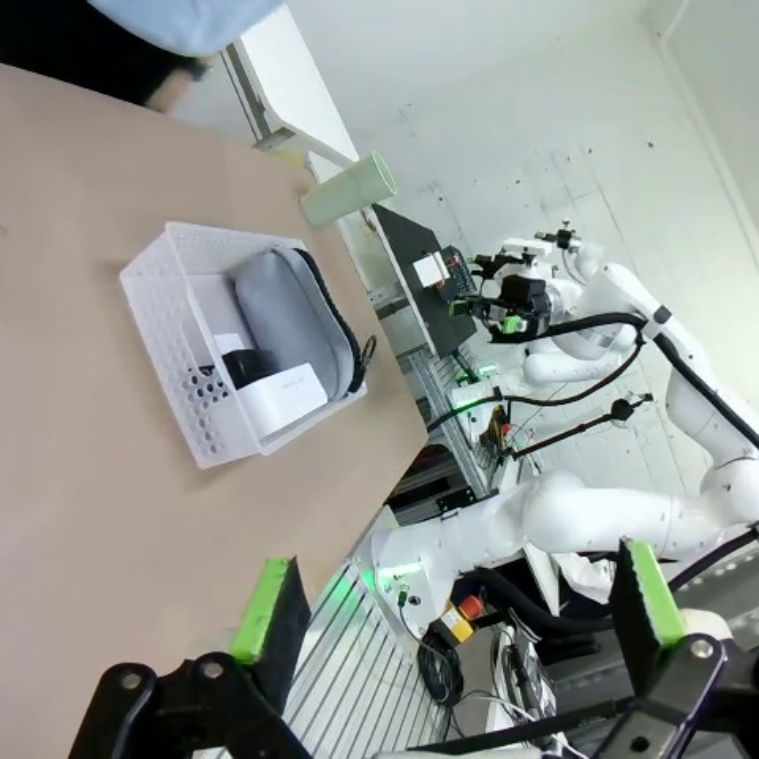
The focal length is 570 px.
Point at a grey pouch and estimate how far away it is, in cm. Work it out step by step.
Pixel: (294, 320)
Endpoints: (268, 350), (331, 302)
Size in the image = sqrt((331 - 268)**2 + (350 - 302)**2) = 79 px
Real size ~ 9.1 cm
Depth = focal length * real size / size in the image = 570 * 9.1 / 79 = 65.7 cm
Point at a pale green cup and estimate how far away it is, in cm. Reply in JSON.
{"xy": [364, 182], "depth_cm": 95.6}
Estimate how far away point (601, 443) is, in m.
3.403
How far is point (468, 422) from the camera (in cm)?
240.2
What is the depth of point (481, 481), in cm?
225.3
